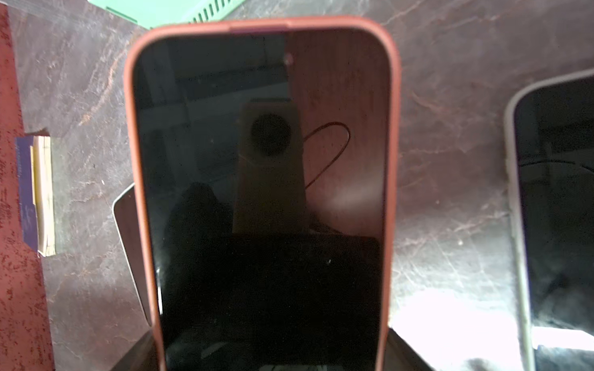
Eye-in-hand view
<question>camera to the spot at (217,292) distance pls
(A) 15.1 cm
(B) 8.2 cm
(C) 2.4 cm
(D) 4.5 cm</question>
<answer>B</answer>
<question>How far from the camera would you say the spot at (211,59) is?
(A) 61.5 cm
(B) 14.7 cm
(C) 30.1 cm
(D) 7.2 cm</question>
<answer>D</answer>
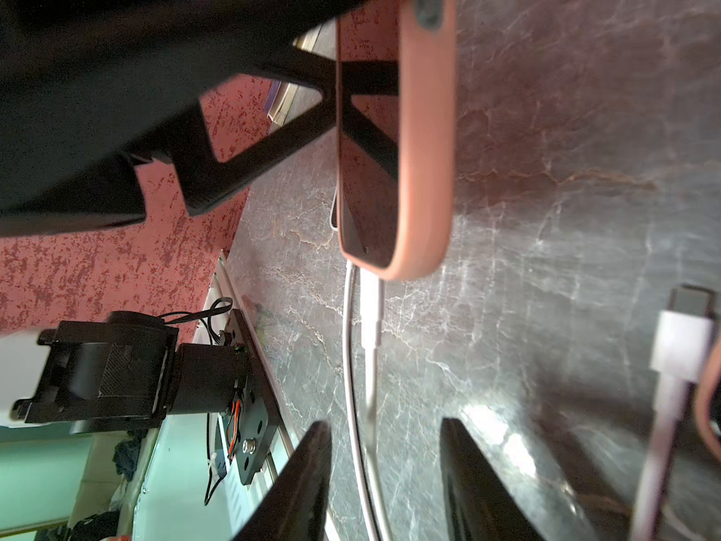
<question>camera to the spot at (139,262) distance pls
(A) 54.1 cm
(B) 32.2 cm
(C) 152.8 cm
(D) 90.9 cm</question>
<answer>A</answer>
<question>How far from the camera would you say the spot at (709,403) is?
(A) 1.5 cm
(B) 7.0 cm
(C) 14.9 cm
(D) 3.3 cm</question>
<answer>B</answer>
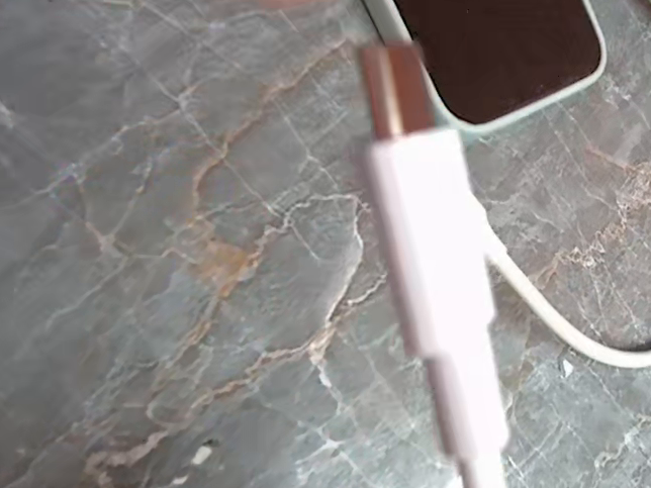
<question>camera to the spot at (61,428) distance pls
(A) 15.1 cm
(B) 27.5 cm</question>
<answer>A</answer>
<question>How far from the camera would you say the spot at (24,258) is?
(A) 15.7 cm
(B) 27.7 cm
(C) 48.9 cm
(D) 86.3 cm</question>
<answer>A</answer>
